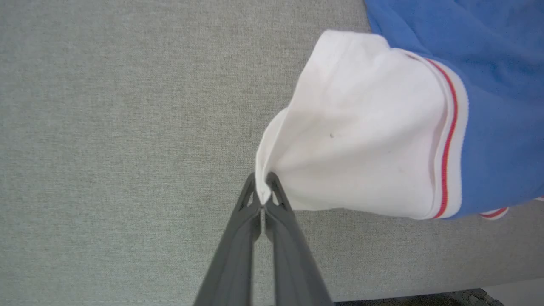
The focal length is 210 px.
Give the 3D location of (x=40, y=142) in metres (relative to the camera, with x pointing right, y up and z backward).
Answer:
(-0.175, 0.016, -0.148)

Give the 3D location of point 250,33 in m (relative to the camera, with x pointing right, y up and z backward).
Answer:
(-0.017, 0.100, -0.160)

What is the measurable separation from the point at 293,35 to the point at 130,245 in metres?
0.205

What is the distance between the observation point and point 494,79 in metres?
0.169

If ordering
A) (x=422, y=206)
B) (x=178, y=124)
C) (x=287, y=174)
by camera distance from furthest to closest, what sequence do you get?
(x=178, y=124) → (x=422, y=206) → (x=287, y=174)

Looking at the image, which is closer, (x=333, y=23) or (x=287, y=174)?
(x=287, y=174)

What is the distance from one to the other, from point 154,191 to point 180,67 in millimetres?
95

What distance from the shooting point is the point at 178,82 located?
155 millimetres

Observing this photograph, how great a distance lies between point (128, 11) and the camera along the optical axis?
6.19 inches

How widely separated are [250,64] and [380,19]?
0.360 ft

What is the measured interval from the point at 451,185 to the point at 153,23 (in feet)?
0.796

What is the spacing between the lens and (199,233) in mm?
159

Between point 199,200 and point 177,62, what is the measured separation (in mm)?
106

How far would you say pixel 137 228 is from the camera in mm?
155

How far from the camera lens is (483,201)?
13.9 cm

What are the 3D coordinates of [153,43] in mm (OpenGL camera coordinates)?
(-91, 91, -155)

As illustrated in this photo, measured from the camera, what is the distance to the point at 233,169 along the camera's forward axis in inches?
6.19

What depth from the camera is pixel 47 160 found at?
14.8 centimetres

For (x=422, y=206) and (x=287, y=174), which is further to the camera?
(x=422, y=206)

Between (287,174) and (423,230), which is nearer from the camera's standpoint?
(287,174)

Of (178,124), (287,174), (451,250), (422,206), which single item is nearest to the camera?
(287,174)

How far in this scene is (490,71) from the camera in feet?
0.554

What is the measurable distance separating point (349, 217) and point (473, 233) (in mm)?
119
